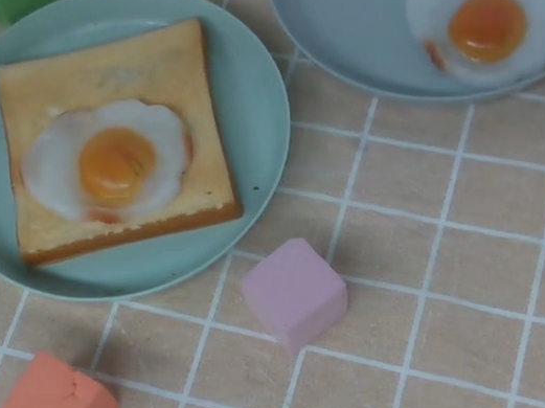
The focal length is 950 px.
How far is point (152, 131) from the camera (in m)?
0.48
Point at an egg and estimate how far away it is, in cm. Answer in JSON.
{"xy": [111, 153], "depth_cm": 47.5}
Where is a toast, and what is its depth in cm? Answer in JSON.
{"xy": [148, 67], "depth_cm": 50.3}
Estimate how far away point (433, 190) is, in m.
0.47
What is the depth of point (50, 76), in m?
0.51
